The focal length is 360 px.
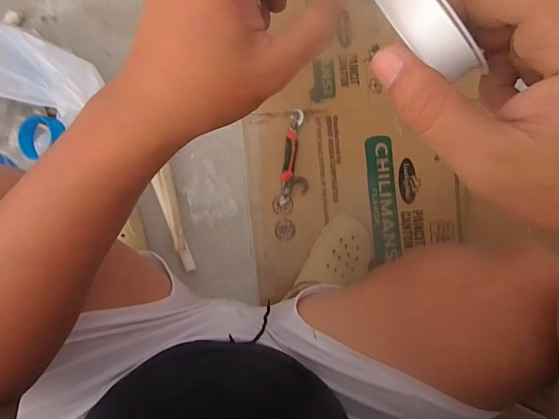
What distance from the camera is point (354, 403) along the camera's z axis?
1.250ft

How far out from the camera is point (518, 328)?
0.993 ft

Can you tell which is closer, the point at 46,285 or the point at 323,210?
the point at 46,285

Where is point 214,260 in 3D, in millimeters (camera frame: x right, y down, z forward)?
(-127, 100, 708)

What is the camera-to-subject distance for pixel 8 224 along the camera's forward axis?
0.200 meters

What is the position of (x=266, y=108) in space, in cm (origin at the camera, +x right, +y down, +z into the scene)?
(-2.5, -20.3, 72.4)

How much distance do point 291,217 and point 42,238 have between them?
556mm

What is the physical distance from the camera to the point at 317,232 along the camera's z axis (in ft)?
2.448

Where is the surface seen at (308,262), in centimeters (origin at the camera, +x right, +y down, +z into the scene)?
(5.9, 10.8, 73.3)

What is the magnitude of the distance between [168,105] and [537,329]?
1.071 ft

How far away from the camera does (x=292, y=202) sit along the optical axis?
0.733m

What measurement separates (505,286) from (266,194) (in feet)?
1.580

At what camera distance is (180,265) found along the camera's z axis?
2.308ft

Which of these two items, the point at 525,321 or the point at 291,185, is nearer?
the point at 525,321

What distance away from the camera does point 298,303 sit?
0.462 m

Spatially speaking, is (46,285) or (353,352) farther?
(353,352)

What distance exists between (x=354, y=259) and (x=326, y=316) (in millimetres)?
297

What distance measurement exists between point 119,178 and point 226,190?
1.664 ft

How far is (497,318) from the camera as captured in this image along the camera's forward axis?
316mm

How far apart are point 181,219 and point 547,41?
63.3 centimetres

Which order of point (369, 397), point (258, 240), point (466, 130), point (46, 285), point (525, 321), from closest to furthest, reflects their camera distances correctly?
1. point (466, 130)
2. point (46, 285)
3. point (525, 321)
4. point (369, 397)
5. point (258, 240)

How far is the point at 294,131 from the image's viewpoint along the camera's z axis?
721 mm

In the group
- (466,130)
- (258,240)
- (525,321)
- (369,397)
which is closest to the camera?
(466,130)
